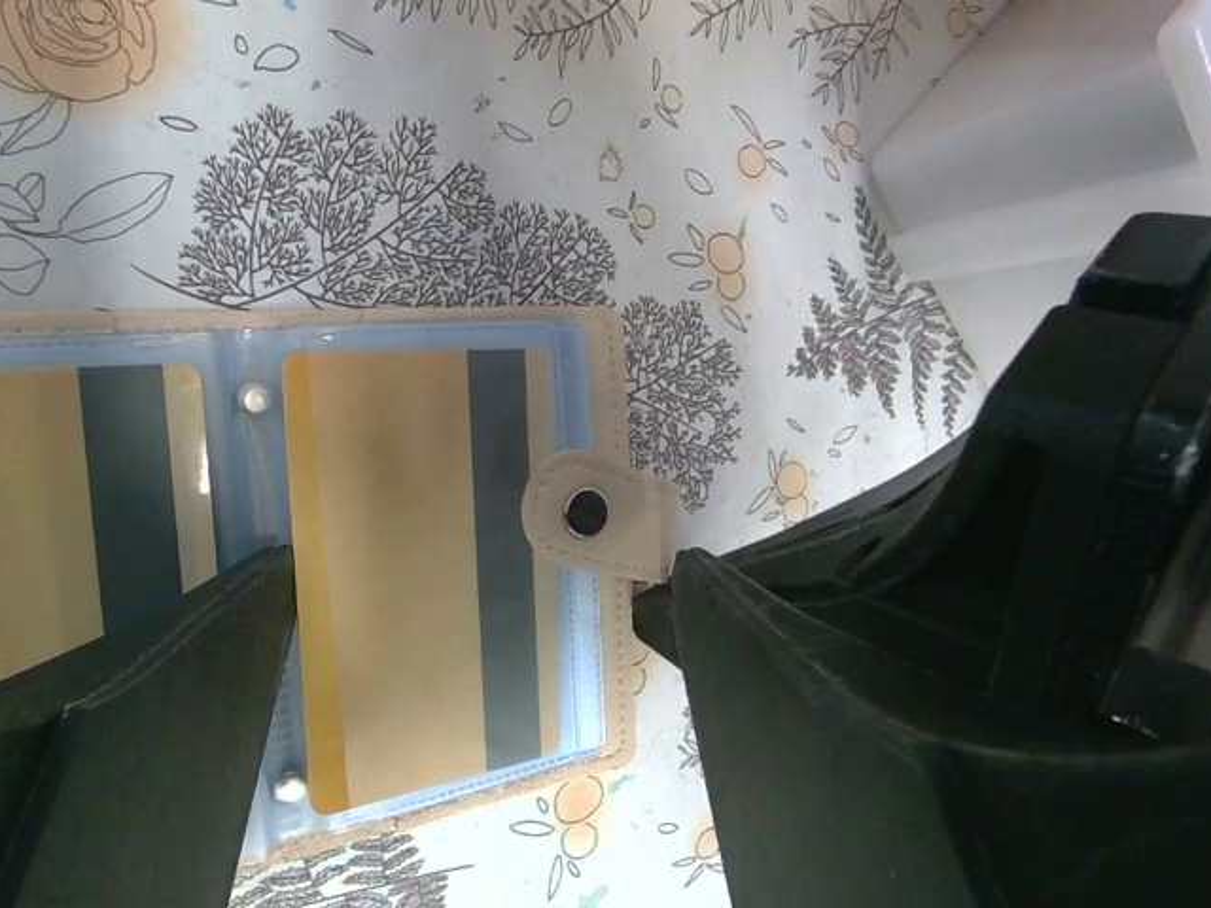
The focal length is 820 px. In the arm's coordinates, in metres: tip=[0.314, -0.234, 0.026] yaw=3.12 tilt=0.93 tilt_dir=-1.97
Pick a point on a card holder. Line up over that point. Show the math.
Card holder: pixel (35, 468)
Spot straight below the gripper: (450, 552)
Gap right in the picture ≈ -0.073 m
Gap up in the picture ≈ 0.018 m
Picture right, in the arm's axes = (cos(yaw), sin(yaw)) = (cos(3.12), sin(3.12)) = (-1.000, 0.022)
Picture up, in the arm's axes = (-sin(yaw), cos(yaw)) = (-0.022, -1.000)
Move = gap right × picture right + gap up × picture up = -0.073 × (-1.000, 0.022) + 0.018 × (-0.022, -1.000) = (0.073, -0.020) m
Goal = tip + move = (0.314, -0.234) + (0.073, -0.020) = (0.387, -0.254) m
Length of the move = √(0.073² + (-0.020)²) = 0.076 m
Lined up already (within 0.02 m)? 0.076 ≥ 0.02, so no
